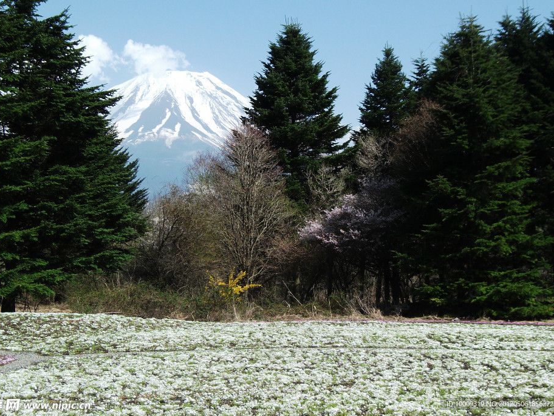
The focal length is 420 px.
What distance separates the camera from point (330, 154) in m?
27.2

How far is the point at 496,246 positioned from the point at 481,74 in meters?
6.68

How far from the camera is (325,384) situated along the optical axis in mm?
6319

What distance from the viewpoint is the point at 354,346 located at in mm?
9117

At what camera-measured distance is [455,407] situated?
5430 millimetres

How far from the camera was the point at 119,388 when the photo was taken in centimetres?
602

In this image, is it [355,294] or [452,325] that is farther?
[355,294]

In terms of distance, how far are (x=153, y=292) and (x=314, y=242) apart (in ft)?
29.0

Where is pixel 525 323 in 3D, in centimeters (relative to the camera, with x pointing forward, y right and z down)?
(1319, 768, 358)

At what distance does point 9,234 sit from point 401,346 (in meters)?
13.2

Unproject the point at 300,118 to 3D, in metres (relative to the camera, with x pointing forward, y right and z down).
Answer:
(27.03, 1.53, -5.67)

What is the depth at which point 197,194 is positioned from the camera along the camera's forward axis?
30482 millimetres

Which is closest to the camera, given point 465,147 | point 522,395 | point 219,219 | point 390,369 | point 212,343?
point 522,395

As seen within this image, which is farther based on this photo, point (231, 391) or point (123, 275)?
point (123, 275)

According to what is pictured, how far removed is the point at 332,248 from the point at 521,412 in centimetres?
1589

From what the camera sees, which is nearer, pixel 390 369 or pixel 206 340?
pixel 390 369

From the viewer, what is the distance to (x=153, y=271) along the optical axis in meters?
27.5

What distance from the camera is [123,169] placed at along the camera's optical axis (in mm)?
25077

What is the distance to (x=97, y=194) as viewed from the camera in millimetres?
19008

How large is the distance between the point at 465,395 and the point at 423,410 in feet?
3.20

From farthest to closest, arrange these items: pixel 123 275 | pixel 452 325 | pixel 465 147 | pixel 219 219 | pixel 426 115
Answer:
pixel 123 275, pixel 219 219, pixel 426 115, pixel 465 147, pixel 452 325

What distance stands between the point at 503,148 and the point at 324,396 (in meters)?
13.1

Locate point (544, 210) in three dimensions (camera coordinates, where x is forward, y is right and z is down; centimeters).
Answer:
(1664, 1045, 11)
